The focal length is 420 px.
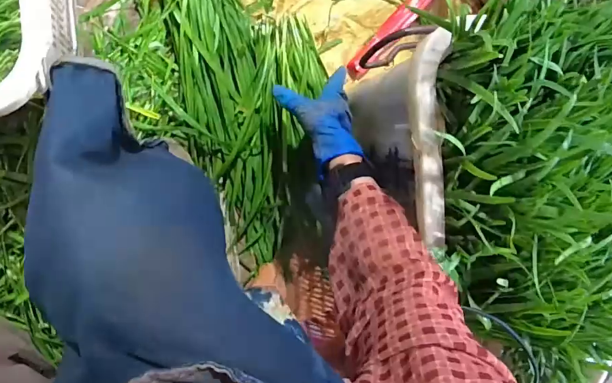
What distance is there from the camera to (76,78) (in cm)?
31.9

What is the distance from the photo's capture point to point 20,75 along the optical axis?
27.8cm

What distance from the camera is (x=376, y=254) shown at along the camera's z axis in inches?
15.50

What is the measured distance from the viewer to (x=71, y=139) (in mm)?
282

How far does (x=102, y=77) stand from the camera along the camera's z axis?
1.134 feet

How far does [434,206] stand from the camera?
40.5cm

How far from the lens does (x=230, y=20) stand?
0.606 meters

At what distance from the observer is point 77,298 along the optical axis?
243 millimetres

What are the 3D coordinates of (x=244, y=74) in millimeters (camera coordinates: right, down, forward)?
(-93, -178, 618)

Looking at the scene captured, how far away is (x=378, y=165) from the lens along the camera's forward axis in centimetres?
54.8
